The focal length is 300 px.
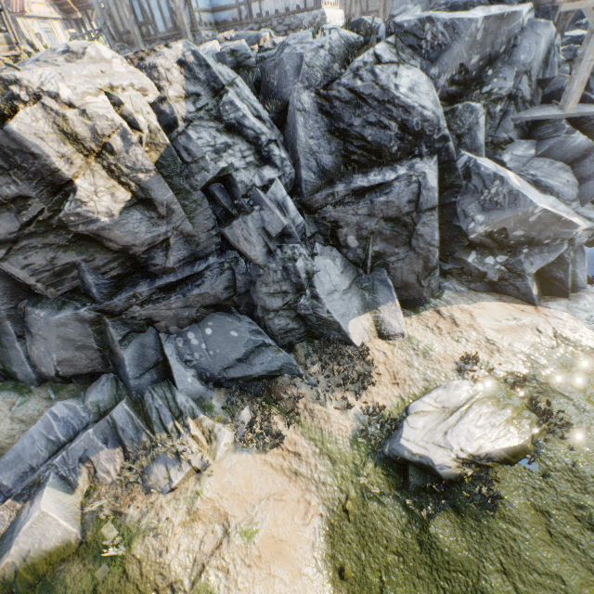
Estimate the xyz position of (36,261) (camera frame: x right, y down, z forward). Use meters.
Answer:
(-5.94, -0.81, 6.77)

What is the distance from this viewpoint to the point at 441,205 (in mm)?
9984

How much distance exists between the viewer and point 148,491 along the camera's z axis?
668 centimetres

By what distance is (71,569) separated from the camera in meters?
5.62

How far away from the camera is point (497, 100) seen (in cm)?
1056

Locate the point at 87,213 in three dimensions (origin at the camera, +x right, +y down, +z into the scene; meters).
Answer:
(-4.45, -1.77, 6.32)

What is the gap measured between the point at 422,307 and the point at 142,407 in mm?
9306

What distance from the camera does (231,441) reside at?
748 cm

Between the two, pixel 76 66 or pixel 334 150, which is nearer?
pixel 76 66

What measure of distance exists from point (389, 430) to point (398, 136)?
8.40m

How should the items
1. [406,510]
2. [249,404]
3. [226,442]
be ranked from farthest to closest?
[249,404], [226,442], [406,510]

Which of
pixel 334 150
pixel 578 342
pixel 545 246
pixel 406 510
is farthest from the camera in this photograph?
pixel 545 246

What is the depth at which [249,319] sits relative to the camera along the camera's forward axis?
8664 millimetres

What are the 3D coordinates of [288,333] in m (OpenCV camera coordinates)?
(-0.27, 1.12, 9.05)

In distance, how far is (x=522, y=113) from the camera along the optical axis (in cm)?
1132

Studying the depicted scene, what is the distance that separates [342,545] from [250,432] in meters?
3.05

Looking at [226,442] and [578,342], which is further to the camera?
[578,342]

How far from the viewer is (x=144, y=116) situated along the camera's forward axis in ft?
20.9

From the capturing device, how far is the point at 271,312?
8.56 m

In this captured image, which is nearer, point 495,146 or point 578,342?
point 578,342

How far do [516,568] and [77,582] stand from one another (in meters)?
8.31

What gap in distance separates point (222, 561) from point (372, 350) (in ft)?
20.1

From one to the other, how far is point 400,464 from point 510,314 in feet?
23.2
